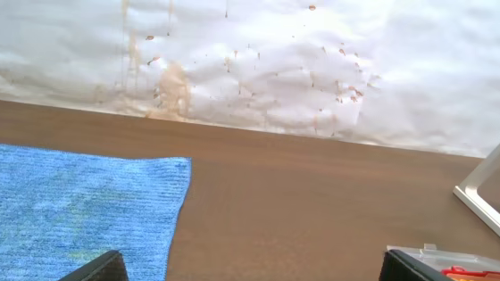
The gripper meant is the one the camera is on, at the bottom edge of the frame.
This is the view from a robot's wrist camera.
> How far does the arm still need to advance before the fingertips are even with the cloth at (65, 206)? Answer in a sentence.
In the pointing direction, the distance still to close between the jaws and the cloth is 0.208m.
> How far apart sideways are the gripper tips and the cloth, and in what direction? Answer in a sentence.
The left/right gap between the gripper fingers and the cloth measures 0.238m left.
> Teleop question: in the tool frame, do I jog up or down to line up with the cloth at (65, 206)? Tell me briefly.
Go down.
